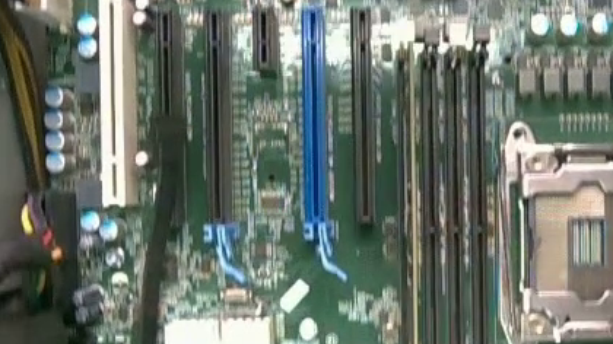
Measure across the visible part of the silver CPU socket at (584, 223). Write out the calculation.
Physical size ≈ 8.5 cm
Edge pixels: (582, 144), (588, 339)
Size in pixels = √((588 − 582)² + (339 − 144)²) = 195 px
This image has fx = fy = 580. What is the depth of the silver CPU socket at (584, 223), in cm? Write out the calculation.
Distance = focal length × physical size ÷ size in pixels = 580 × 8.5 ÷ 195 = 25.3 cm
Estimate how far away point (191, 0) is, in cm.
24.8
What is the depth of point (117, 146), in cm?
23.4
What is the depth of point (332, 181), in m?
0.249
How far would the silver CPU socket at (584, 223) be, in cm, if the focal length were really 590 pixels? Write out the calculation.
Distance = focal length × physical size ÷ size in pixels = 590 × 8.5 ÷ 195 = 25.7 cm
